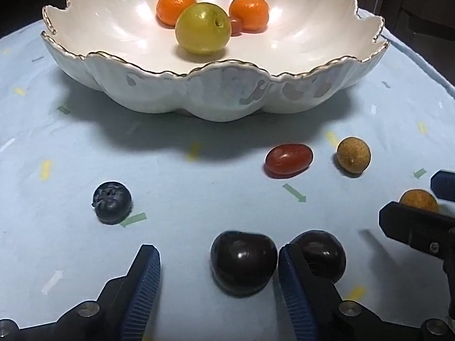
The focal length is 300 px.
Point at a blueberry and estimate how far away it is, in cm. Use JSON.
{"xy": [112, 203], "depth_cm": 14.6}
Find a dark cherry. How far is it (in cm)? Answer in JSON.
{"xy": [243, 261], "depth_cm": 11.7}
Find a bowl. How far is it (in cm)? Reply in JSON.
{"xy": [109, 39], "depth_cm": 25.7}
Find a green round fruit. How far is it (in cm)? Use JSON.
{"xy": [202, 28], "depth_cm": 22.5}
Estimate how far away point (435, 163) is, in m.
0.19
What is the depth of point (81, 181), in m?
0.17
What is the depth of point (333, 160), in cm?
18.7
